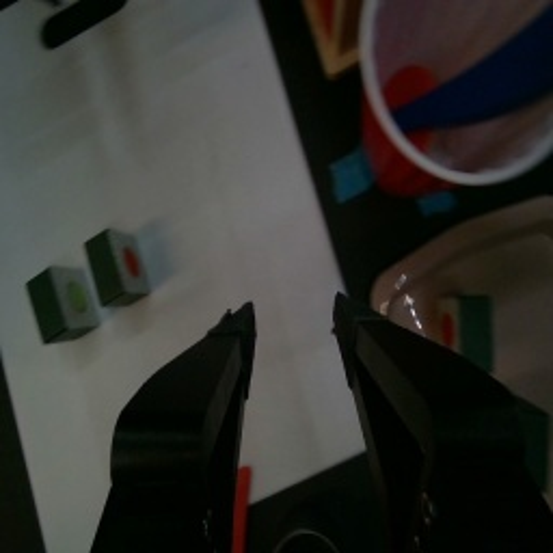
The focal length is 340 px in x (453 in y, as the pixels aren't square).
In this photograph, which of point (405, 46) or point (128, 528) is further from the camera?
point (405, 46)

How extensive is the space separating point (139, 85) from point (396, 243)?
223mm

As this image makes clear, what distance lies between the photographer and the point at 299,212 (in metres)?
0.26

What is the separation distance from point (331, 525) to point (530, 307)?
0.18 m

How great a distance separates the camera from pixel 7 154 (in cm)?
27.8

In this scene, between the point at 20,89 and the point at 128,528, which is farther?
the point at 20,89

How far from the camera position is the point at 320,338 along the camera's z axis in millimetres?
250

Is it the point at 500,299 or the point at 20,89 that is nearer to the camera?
the point at 500,299

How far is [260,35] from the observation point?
26.4 centimetres

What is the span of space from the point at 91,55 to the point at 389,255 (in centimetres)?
26.8

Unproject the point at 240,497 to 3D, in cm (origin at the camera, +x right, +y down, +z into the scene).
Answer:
(-2.8, 12.1, 24.7)

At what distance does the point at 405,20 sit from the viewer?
183mm

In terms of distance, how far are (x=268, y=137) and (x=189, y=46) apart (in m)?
0.09

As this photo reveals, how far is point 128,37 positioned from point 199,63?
0.06 meters

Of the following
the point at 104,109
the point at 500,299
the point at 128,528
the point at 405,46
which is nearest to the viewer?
the point at 128,528

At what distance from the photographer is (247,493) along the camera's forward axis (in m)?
0.25

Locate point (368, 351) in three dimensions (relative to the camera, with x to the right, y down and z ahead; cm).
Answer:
(2.8, 1.7, 10.6)

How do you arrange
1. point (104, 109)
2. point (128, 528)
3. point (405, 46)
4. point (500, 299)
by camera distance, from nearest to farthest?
point (128, 528)
point (405, 46)
point (500, 299)
point (104, 109)

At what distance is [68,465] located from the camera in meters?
0.26

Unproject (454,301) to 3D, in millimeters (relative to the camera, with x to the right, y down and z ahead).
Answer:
(111, 11, 212)

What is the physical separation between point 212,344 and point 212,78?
0.692ft

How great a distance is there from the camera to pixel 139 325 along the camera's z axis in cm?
26.2

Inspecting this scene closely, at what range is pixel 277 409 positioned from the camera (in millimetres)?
250
